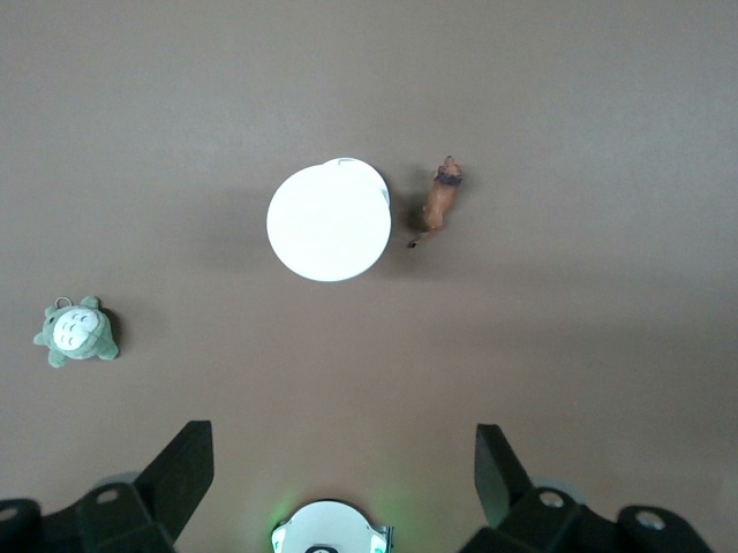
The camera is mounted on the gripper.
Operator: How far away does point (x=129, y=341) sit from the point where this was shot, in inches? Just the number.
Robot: 27.0
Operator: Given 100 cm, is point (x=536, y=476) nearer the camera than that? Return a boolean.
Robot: true
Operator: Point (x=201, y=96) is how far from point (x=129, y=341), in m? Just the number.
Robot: 0.382
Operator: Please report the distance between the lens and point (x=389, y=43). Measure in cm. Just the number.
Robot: 58.9
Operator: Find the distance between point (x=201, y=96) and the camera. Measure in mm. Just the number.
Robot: 610
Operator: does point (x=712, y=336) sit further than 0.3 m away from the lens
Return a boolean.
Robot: true
